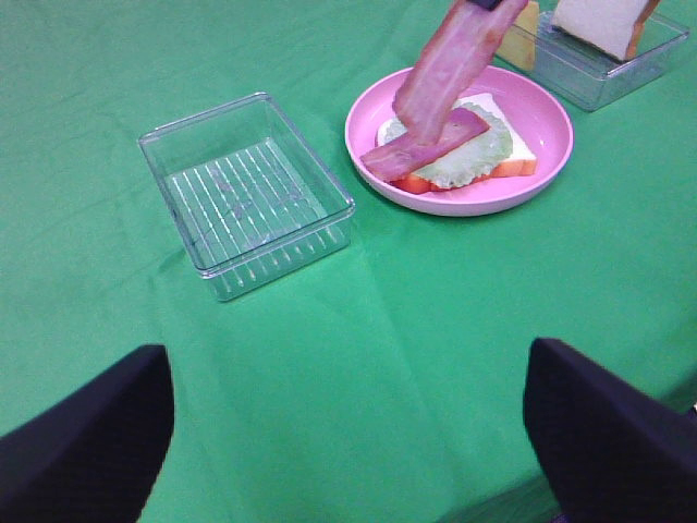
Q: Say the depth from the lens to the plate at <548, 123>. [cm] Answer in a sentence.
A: The distance between the lens and the plate at <548, 123> is 52.3 cm.
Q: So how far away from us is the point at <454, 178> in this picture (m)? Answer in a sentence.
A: The camera is separated from the point at <454, 178> by 0.478 m.
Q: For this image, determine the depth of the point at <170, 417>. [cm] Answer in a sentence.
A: The range from the camera to the point at <170, 417> is 11.9 cm.
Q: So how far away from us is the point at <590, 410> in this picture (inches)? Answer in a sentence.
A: Along the camera's viewing axis, the point at <590, 410> is 3.7 in out.
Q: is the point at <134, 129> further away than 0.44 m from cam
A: yes
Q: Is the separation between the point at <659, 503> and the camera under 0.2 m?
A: yes
